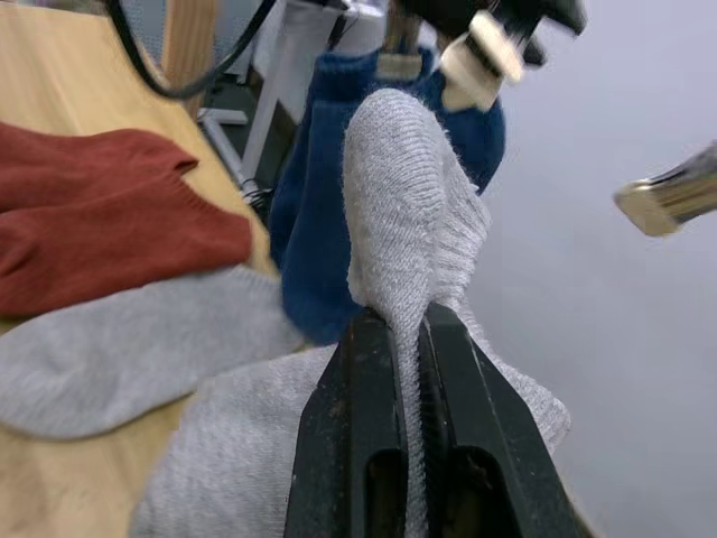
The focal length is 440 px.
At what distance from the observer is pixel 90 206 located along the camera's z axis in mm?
290

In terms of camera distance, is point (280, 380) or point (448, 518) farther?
point (280, 380)

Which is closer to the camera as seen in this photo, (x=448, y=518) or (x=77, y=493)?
(x=448, y=518)

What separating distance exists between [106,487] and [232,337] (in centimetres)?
9.8

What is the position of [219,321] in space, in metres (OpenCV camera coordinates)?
(-0.087, 0.033, 0.271)

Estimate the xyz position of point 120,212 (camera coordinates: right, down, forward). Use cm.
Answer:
(-16.4, -3.7, 29.7)

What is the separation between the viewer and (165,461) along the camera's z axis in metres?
0.109

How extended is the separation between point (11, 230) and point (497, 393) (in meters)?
0.284

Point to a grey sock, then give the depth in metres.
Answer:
(411, 213), 0.088 metres

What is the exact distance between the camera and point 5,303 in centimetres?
22.5

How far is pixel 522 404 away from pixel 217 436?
72mm

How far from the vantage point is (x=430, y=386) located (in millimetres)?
72

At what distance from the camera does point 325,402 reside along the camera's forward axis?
0.069 m

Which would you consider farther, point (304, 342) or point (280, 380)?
point (304, 342)

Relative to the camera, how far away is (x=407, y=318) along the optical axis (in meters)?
0.084

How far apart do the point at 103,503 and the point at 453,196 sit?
201mm

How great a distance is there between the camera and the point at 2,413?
0.195m

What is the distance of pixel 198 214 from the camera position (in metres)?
0.327
